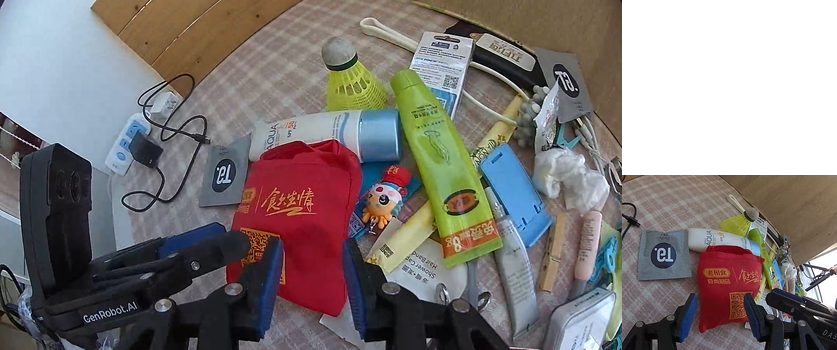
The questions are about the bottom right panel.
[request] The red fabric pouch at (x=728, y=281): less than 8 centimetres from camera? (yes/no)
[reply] No.
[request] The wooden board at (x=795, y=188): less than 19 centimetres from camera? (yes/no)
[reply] No.
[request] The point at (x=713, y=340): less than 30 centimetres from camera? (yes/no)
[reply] Yes.
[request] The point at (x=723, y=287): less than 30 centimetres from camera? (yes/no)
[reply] Yes.
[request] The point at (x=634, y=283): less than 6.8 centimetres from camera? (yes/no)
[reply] No.
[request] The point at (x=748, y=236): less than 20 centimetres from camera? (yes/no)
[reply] No.
